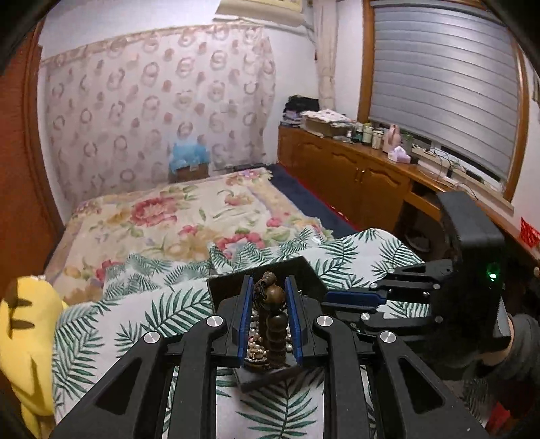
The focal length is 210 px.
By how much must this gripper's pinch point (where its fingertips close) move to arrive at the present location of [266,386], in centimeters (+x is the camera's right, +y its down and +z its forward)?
(-0.3, 13.3, 4.7)

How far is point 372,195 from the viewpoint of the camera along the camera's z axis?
1.305 m

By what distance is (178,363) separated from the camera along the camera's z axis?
0.206 ft

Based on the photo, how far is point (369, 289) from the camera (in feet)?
0.559

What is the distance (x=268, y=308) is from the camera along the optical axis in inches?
4.44

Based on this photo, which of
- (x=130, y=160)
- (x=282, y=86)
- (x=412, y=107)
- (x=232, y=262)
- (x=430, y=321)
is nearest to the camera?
(x=430, y=321)

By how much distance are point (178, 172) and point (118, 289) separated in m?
1.354

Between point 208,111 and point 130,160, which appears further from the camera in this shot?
point 208,111

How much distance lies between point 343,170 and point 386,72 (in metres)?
1.063

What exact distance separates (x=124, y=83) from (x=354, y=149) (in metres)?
1.972

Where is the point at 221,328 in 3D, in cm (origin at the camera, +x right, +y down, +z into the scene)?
(-1.9, 3.9, 7.4)

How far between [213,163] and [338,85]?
151.5cm

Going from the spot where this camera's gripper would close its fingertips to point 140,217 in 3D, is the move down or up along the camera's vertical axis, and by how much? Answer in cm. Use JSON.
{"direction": "up", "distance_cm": 9.7}

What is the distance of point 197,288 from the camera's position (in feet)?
0.901

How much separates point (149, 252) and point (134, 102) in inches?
57.76

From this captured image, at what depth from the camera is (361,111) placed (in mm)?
1556

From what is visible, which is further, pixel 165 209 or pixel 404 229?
pixel 404 229

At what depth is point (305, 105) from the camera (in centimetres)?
179.0

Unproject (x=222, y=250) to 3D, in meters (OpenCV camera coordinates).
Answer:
(-0.172, 0.075, 0.741)

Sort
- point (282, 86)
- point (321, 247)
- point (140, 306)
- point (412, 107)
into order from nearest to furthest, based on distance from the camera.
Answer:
point (140, 306) → point (321, 247) → point (412, 107) → point (282, 86)

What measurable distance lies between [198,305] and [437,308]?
0.273m

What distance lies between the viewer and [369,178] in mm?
1293

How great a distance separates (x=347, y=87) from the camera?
1.570 m

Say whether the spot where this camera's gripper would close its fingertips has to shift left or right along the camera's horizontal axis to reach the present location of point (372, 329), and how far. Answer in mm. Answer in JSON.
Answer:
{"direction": "right", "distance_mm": 79}

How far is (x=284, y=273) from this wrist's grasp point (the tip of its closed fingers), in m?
0.135

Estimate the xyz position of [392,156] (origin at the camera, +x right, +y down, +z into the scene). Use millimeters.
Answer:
(833, -499, 1168)

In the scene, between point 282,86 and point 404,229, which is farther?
point 282,86
